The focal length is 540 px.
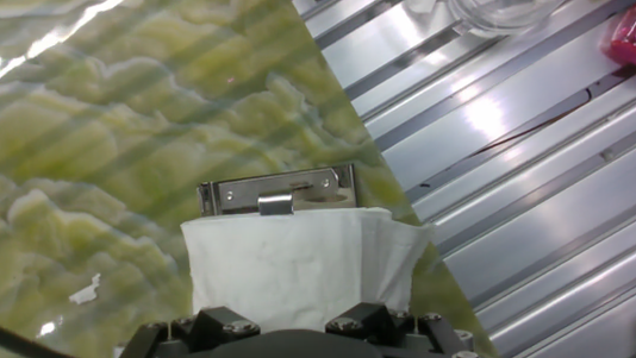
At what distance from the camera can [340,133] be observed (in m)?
0.357

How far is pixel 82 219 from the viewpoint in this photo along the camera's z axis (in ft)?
1.196

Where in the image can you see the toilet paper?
(293, 264)

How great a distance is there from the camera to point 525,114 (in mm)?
355

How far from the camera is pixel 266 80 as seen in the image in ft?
1.180

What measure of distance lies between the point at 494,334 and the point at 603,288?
0.075m

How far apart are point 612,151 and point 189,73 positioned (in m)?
0.282

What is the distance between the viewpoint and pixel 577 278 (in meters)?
0.354

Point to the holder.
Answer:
[273,192]

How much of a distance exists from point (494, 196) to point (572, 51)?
0.107m

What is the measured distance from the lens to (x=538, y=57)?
13.95 inches

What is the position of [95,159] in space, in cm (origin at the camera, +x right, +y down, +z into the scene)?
(-15.2, -1.3, 36.4)

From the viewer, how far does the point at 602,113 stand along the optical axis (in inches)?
13.91

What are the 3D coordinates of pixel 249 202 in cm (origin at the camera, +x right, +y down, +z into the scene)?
(-4.5, 1.6, 35.1)

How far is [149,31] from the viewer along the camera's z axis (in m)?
0.363

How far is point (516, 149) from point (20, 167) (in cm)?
33.4
